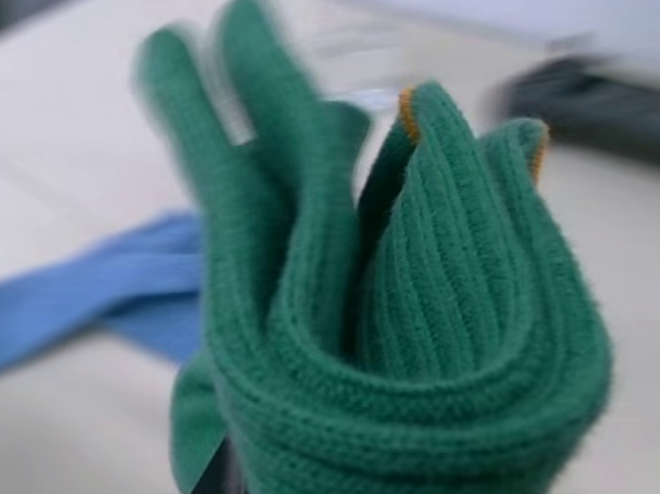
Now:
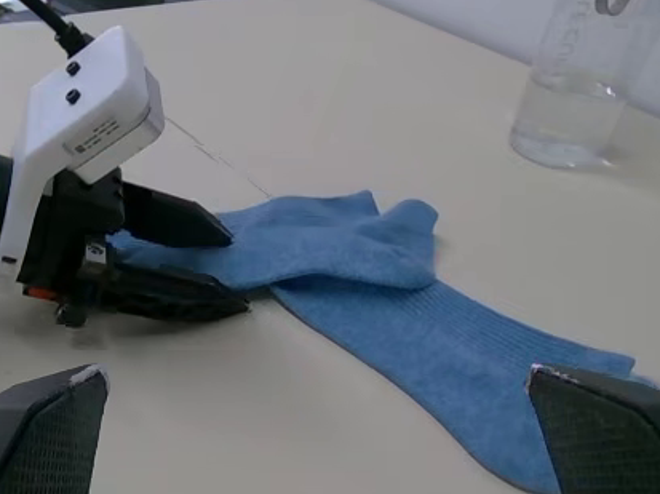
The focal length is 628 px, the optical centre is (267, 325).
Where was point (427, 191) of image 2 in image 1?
hidden
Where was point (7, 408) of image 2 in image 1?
on the gripper
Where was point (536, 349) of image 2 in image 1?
hidden
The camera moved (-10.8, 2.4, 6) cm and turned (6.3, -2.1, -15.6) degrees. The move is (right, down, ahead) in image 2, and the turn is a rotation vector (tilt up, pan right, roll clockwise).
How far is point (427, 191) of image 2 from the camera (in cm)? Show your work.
In image 1: hidden, so can't triangulate
Depth ≈ 42.1 cm
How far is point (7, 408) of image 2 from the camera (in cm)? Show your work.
In image 1: it moves with the camera, so can't triangulate
Depth ≈ 7.7 cm
